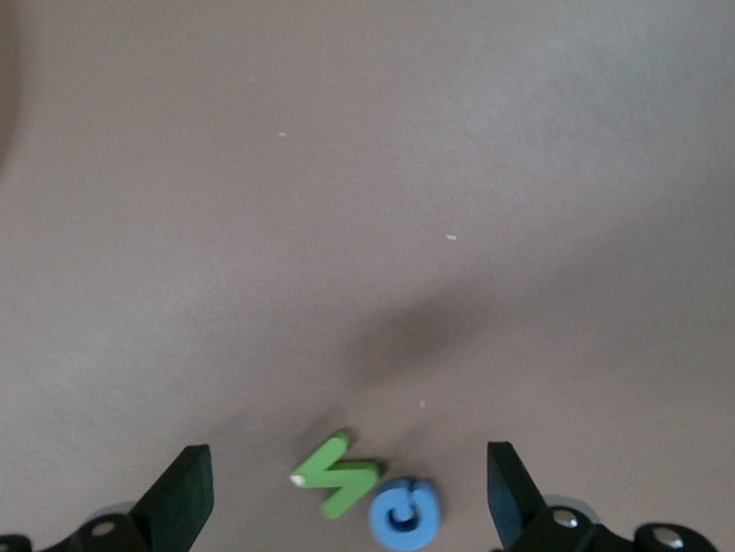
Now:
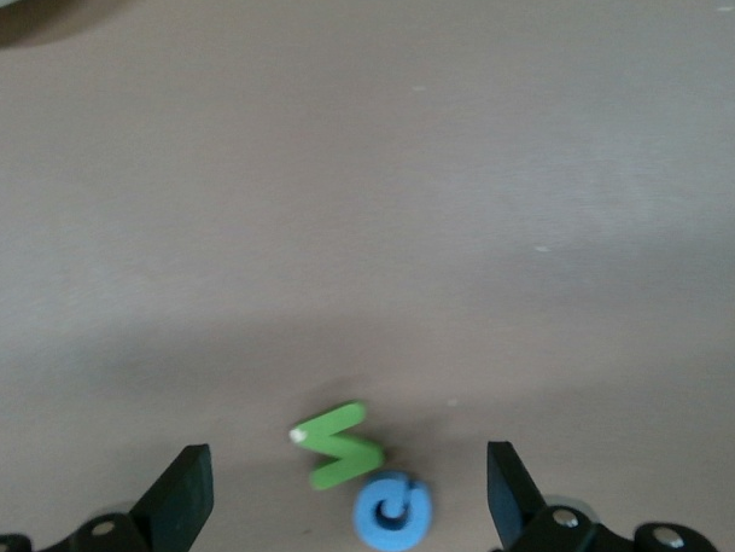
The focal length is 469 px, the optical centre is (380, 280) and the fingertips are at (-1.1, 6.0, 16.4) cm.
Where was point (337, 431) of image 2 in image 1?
[329, 465]
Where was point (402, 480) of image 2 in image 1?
[404, 485]
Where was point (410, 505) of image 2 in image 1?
[417, 506]
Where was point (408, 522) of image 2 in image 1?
[420, 521]
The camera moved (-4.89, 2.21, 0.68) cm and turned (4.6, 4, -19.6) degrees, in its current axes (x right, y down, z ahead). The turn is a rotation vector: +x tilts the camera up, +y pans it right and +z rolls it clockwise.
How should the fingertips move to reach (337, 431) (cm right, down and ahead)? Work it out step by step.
In image 1: (329, 465)
Lens distortion: small
Corrected for the turn = (329, 465) rotated by (-4.6, -4, 19.6) degrees = (225, 477)
Disparity in x = 225 - 337 = -112 px
Pixels from centre = 225 - 380 = -155 px
Depth = (focal length * move right - pixels from centre * move ahead) / disparity = (469 * (-4.89) - (-155) * 0.68) / (-112) = (-2293.41 - (-105.4)) / (-112) = -2188.01 / (-112) = 19.5 cm
Right of the camera = (x - centre x) * depth / focal length = (337 - 380) * 19.5 / 469 = -1.8 cm
Down from the camera = (y - centre y) * depth / focal length = (431 - 280) * 19.5 / 469 = 6.3 cm
Offset = (right, down, depth) - fingertips = (-1.8, 6.3, 19.5) - (-1.1, 6.0, 16.4) = (-0.7, 0.3, 3.1) cm
Between the fingers? no
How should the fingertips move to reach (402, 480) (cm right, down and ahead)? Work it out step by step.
In image 1: (404, 485)
Lens distortion: small
Corrected for the turn = (404, 485) rotated by (-4.6, -4, 19.6) degrees = (292, 522)
Disparity in x = 292 - 402 = -110 px
Pixels from centre = 292 - 380 = -88 px
Depth = (focal length * move right - pixels from centre * move ahead) / disparity = (469 * (-4.89) - (-88) * 0.68) / (-110) = (-2293.41 - (-59.84)) / (-110) = -2233.57 / (-110) = 20.3 cm
Right of the camera = (x - centre x) * depth / focal length = (402 - 380) * 20.3 / 469 = 1.0 cm
Down from the camera = (y - centre y) * depth / focal length = (480 - 280) * 20.3 / 469 = 8.7 cm
Offset = (right, down, depth) - fingertips = (1.0, 8.7, 20.3) - (-1.1, 6.0, 16.4) = (2.1, 2.7, 3.9) cm
Between the fingers? no
